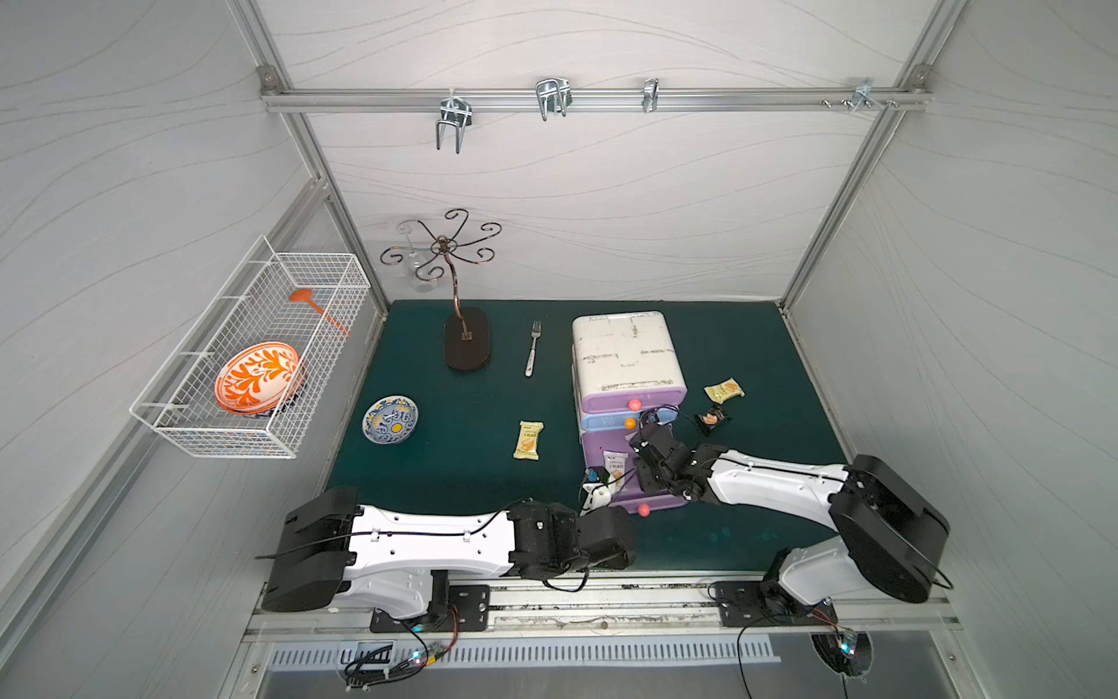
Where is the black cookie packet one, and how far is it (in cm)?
(706, 423), 98.4 cm
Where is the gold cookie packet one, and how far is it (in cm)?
(528, 437), 94.8 cm
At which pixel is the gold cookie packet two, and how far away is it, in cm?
(720, 393), 103.1 cm
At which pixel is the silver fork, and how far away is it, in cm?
(535, 331), 116.2 cm
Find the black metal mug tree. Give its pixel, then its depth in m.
(466, 336), 1.129 m
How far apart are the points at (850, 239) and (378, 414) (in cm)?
117.9
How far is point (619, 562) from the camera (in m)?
0.547
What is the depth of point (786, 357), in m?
1.148
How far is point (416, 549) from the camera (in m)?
0.450
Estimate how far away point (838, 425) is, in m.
1.049
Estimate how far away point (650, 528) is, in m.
0.830
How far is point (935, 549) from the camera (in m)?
0.450
